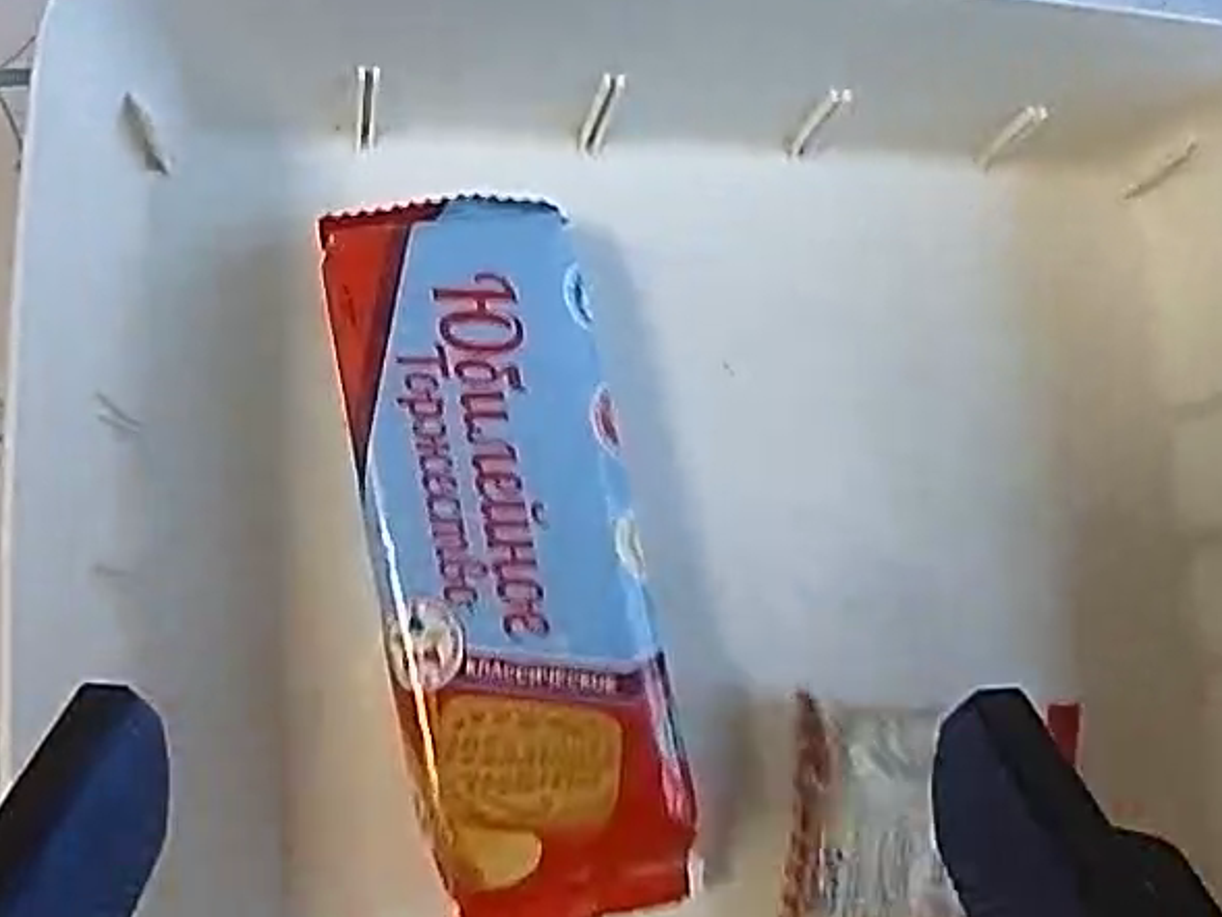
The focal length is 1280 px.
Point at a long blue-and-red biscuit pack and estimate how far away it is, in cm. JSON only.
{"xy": [525, 654], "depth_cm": 26.6}
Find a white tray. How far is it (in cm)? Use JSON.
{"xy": [986, 316], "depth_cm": 34.6}
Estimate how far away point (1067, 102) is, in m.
0.317
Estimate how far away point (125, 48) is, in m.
0.267
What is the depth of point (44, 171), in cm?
23.8
